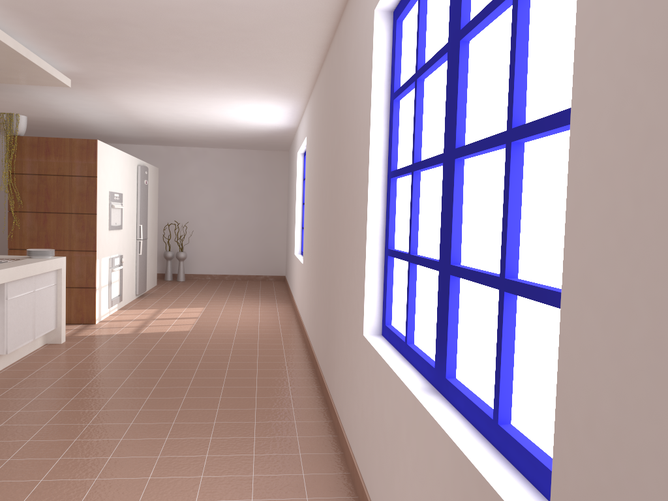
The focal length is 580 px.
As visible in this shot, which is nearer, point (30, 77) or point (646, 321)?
point (646, 321)

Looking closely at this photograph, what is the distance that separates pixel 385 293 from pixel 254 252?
8.77 metres

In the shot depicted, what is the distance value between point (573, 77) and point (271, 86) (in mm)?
5039

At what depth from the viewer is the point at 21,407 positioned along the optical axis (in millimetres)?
3588

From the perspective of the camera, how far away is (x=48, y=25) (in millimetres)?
3982

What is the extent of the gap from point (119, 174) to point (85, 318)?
1.89m

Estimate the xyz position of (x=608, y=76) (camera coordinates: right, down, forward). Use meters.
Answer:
(0.37, -0.24, 0.78)

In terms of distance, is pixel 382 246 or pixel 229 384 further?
pixel 229 384

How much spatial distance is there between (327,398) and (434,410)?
2280 millimetres

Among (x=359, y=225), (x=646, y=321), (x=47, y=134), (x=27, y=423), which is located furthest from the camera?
(x=47, y=134)

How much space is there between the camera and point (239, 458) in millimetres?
2926

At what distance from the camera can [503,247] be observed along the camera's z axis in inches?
52.2

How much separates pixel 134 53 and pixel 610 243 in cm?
460

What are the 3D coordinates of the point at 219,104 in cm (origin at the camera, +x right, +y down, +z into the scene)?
(-131, -167, 661)

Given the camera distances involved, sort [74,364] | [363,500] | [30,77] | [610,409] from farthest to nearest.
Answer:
[30,77] → [74,364] → [363,500] → [610,409]

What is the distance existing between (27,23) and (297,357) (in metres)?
3.26

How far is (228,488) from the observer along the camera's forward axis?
8.55ft

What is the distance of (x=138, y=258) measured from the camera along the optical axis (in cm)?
826

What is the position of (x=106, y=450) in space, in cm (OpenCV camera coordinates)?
(-117, 103, 298)

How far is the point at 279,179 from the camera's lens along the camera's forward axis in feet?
36.5

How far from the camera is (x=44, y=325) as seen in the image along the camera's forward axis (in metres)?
4.99

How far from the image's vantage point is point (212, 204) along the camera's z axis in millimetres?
11006

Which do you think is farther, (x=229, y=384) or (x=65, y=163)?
(x=65, y=163)
